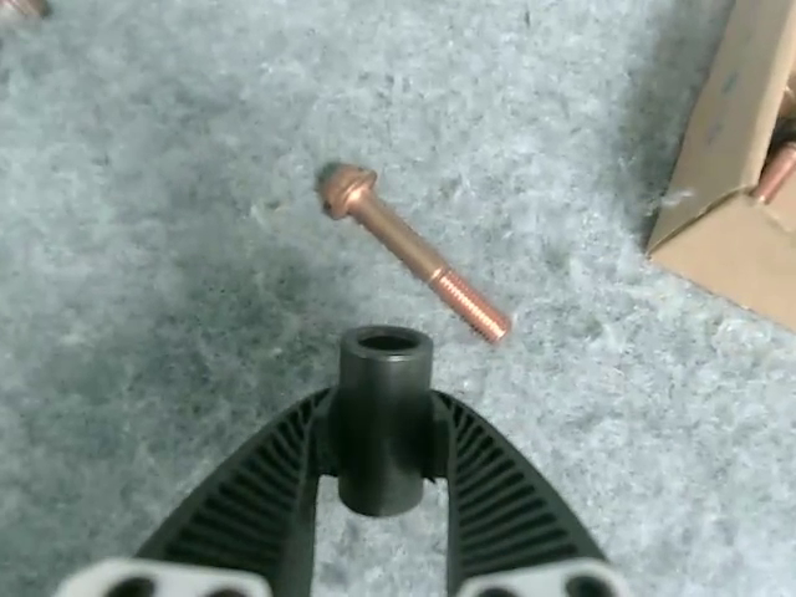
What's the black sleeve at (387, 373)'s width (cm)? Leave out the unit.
2.2
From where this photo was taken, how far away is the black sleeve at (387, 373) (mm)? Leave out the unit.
110
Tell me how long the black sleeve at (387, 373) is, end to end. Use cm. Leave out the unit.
4.0
